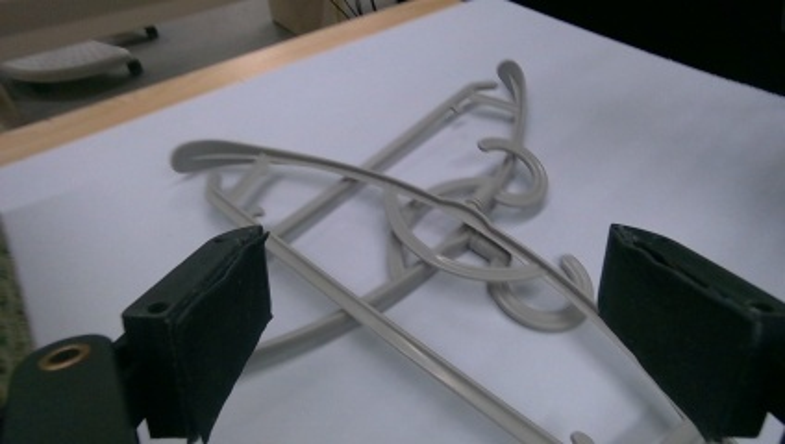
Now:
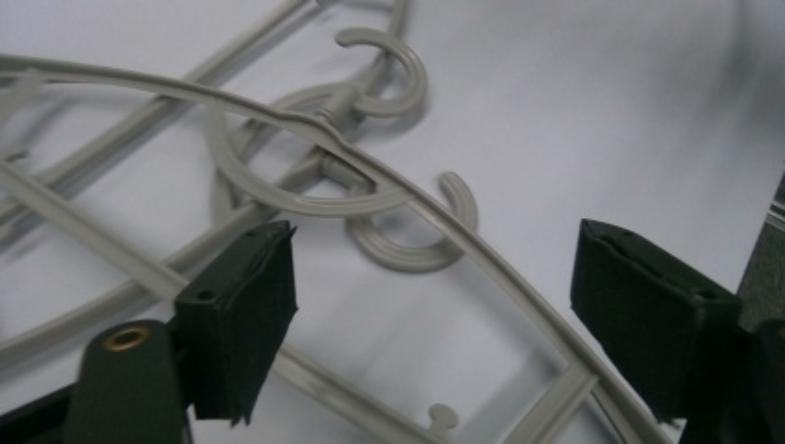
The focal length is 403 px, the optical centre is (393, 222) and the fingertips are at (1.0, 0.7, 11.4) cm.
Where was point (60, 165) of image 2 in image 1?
[284, 222]
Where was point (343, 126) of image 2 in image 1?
[485, 211]
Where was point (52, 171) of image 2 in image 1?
[280, 226]
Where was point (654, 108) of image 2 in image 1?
[746, 210]
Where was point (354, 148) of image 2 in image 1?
[496, 228]
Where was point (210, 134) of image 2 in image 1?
[387, 208]
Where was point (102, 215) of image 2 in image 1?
[313, 260]
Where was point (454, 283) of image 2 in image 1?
[578, 343]
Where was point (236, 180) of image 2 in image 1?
[408, 244]
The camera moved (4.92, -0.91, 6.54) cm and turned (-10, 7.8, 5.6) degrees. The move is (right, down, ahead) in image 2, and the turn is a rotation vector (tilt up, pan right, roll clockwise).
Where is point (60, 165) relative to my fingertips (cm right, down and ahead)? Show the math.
In image 1: (284, 222)
Lens distortion: small
With the camera's turn undone = (284, 222) rotated by (10, -7.8, -5.6) degrees = (217, 163)
Shift in x = 217 − 60 = 157 px
Pixels from centre = 217 − 393 = -176 px
Depth = (focal length × move right − pixels from centre × move ahead) / shift = (403 × 4.92 − (-176) × 6.54) / 157 = (1982.76 − (-1151.04)) / 157 = 3133.8 / 157 = 20.0 cm
Right of the camera ≈ -16.7 cm
Down from the camera ≈ -2.8 cm
From the fingertips = (right, down, depth) − fingertips = (-16.7, -2.8, 20.0) − (1.0, 0.7, 11.4) = (-17.7, -3.5, 8.6) cm
Between the fingers? no
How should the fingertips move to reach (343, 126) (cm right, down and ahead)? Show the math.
In image 1: (485, 211)
Lens distortion: small
With the camera's turn undone = (485, 211) rotated by (10, -7.8, -5.6) degrees = (425, 134)
Shift in x = 425 − 343 = 82 px
Pixels from centre = 425 − 393 = 32 px
Depth = (focal length × move right − pixels from centre × move ahead) / shift = (403 × 4.92 − 32 × 6.54) / 82 = (1982.76 − 209.28) / 82 = 1773.48 / 82 = 21.6 cm
Right of the camera = (x − centre x) × depth / focal length = (343 − 393) × 21.6 / 403 = -2.7 cm
Down from the camera = (y − centre y) × depth / focal length = (126 − 222) × 21.6 / 403 = -5.1 cm
From the fingertips = (right, down, depth) − fingertips = (-2.7, -5.1, 21.6) − (1.0, 0.7, 11.4) = (-3.7, -5.8, 10.2) cm
Between the fingers? no
